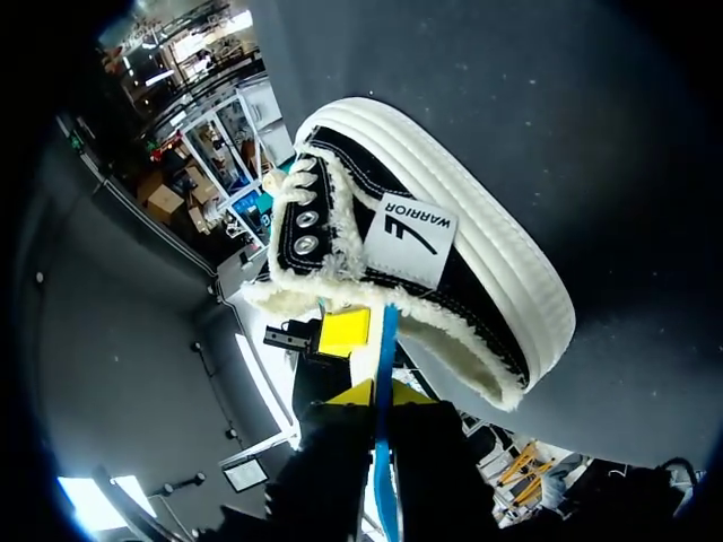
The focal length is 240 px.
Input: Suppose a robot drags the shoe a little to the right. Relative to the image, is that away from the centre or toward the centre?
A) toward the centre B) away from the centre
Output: B) away from the centre
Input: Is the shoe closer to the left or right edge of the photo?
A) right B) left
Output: A) right
